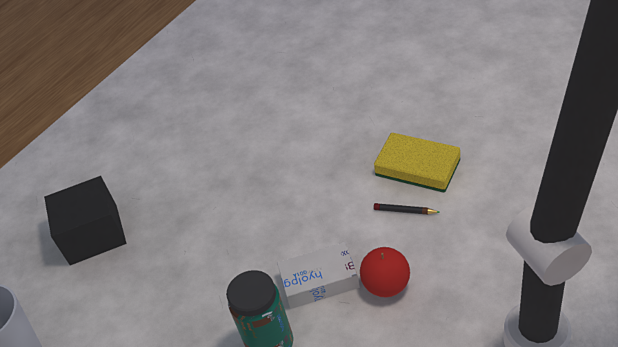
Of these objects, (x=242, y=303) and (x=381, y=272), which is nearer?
(x=242, y=303)

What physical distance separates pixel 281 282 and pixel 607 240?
0.439 metres

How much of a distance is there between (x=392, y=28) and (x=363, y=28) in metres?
0.053

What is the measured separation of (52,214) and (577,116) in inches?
29.81

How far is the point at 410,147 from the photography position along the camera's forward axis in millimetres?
1135

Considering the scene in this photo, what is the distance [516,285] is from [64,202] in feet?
2.117

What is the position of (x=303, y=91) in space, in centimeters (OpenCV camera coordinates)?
(-0.9, -14.0, 130.0)

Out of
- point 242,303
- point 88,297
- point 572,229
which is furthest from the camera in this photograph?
point 88,297

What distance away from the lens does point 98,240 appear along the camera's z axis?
110.4cm

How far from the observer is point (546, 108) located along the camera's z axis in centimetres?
118.4

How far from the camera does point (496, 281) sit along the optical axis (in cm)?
98.6

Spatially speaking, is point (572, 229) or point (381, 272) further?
point (381, 272)

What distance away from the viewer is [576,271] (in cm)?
77.5

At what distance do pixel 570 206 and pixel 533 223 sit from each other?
5.1cm

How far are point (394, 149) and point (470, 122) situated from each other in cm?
14.2

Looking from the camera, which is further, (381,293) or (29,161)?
(29,161)

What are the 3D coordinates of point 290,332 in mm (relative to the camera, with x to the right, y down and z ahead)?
(-24, 199, 949)

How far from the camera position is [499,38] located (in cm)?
131.4

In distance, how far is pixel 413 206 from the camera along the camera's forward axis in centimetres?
107.9

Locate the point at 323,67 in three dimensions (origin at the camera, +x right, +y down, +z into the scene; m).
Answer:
(0.026, -0.186, 1.335)

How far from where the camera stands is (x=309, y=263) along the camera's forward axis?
1.015 metres

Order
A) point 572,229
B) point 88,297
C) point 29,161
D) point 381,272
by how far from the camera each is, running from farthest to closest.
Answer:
point 29,161
point 88,297
point 381,272
point 572,229

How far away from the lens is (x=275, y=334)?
913 mm
